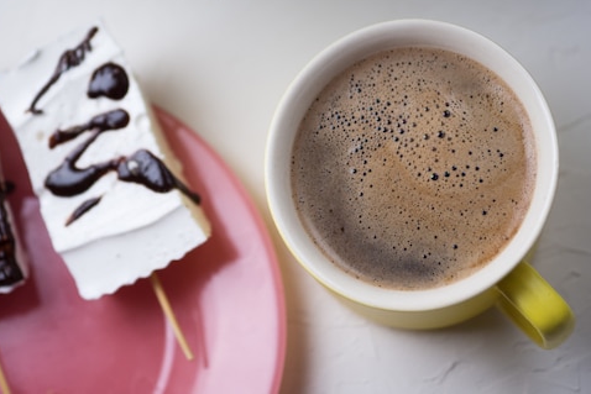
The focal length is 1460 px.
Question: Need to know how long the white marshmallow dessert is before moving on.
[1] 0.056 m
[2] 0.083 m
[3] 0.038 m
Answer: 2

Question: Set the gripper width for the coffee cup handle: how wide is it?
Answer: 0.015 m.

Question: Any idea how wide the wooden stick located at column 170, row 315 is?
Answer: 0.003 m.

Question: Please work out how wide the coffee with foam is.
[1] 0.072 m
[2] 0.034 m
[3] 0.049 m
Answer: 1

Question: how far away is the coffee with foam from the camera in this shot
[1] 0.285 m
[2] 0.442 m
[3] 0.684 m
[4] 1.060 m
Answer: 2

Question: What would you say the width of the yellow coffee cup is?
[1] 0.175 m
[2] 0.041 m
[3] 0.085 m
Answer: 3

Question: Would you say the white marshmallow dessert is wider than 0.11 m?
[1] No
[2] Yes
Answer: 1

